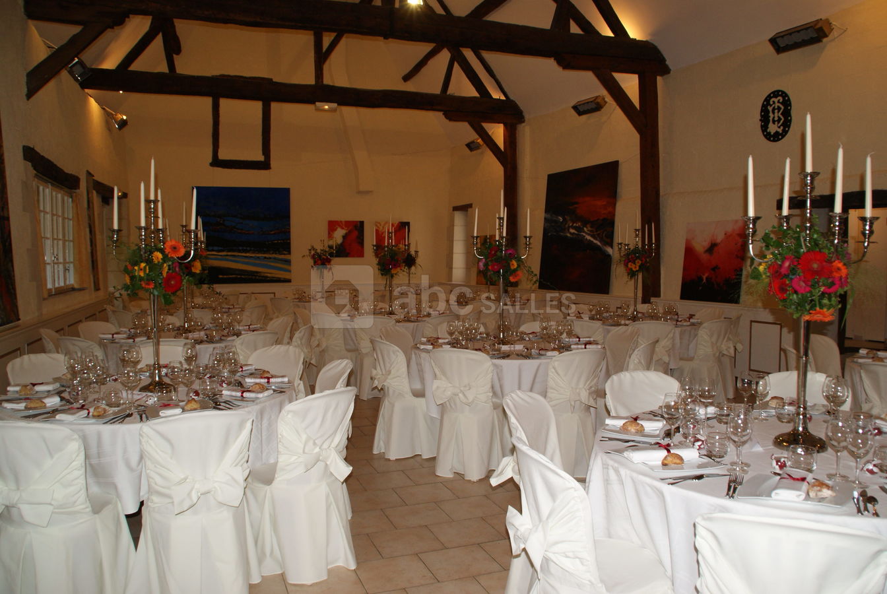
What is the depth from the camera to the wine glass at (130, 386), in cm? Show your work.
Edge pixels: (123, 369), (134, 401)
Actual size parallel to the image plane: about 16.9 cm
Size in pixels = sqrt((134 - 123)^2 + (401 - 369)^2) = 34 px
Focal length: about 670 px
Depth = focal length * actual size / size in pixels = 670 * 16.9 / 34 = 333.0 cm
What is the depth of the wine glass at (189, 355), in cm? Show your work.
Edge pixels: (191, 340), (188, 366)
Actual size parallel to the image plane: about 16.4 cm
Size in pixels = sqrt((191 - 188)^2 + (366 - 340)^2) = 26 px
Depth = focal length * actual size / size in pixels = 670 * 16.4 / 26 = 422.6 cm
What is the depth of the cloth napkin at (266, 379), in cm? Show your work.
Edge pixels: (244, 379), (289, 380)
Actual size parallel to the image plane: about 25.2 cm
Size in pixels = sqrt((289 - 244)^2 + (380 - 379)^2) = 45 px
Depth = focal length * actual size / size in pixels = 670 * 25.2 / 45 = 375.2 cm
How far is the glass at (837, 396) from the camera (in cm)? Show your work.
Edge pixels: (834, 375), (834, 415)
Actual size parallel to the image plane: about 18.1 cm
Size in pixels = 415 - 375 = 40 px
Depth = focal length * actual size / size in pixels = 670 * 18.1 / 40 = 303.2 cm
